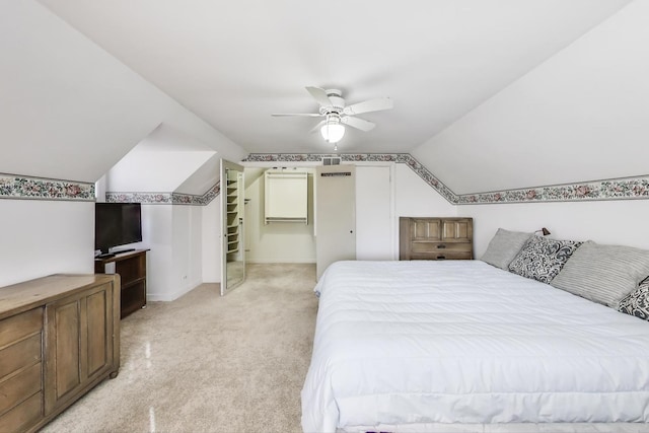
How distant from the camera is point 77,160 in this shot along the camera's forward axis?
2.17 m

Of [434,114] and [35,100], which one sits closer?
[35,100]

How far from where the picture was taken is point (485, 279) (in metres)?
2.38

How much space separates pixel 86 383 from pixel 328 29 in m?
2.73

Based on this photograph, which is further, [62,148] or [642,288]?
[62,148]

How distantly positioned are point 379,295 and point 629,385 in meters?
1.20

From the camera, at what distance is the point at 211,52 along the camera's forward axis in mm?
1766

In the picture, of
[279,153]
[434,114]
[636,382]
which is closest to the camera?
[636,382]

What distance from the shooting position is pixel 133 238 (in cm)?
341

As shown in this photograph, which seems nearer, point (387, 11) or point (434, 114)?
point (387, 11)

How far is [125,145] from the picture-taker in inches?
95.7

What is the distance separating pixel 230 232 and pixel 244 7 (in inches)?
141

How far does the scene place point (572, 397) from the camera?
45.6 inches

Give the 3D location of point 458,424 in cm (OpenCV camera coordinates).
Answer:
(58, 90, 118)

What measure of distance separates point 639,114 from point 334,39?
195cm

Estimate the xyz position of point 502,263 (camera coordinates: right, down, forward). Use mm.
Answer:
(1845, 484, 2824)

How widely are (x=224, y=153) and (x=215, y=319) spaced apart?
228cm

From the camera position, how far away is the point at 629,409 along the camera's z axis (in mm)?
1146

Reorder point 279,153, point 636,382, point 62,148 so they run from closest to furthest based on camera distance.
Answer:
point 636,382 → point 62,148 → point 279,153

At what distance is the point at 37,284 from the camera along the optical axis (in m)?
1.83

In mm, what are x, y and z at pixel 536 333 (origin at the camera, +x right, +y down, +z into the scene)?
(1055, 579, 1353)

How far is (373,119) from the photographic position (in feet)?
10.0

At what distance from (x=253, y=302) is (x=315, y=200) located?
77.2 inches
